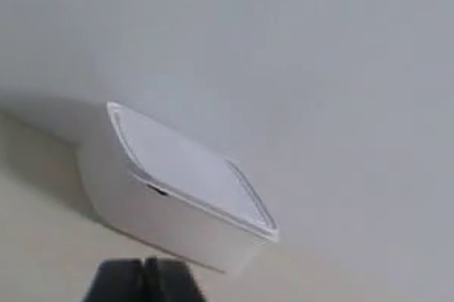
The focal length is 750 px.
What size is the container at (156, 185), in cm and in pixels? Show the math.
Physical span: about 20.0 cm
Edges: (80, 146), (271, 242)
Span in the image = sqrt((271 - 80)^2 + (242 - 146)^2) = 214 px
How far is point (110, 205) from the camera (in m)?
0.649
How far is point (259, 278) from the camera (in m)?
0.754
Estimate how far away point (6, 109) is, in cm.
70.8
